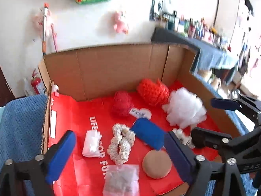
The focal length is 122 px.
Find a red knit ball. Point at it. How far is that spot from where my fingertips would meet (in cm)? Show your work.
Where the fingertips would meet: at (118, 130), depth ≈ 13.1 cm
Red knit ball: at (122, 104), depth ≈ 25.8 cm
Ahead = object depth − fingertip depth = 25.8 − 13.1 = 12.7 cm
Right of the fingertips ≈ 0.8 cm
Down from the fingertips ≈ -2.3 cm
Distance = √(ahead² + right² + down²) = √(12.7² + 0.8² + (-2.3)²) = 12.9 cm
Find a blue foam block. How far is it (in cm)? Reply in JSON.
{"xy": [148, 134], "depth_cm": 22.2}
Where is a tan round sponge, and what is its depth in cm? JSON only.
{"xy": [156, 163], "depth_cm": 18.2}
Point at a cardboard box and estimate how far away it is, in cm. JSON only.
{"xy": [116, 71], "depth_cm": 27.0}
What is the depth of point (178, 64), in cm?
30.7
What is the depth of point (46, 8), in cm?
66.0
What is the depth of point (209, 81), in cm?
147.7
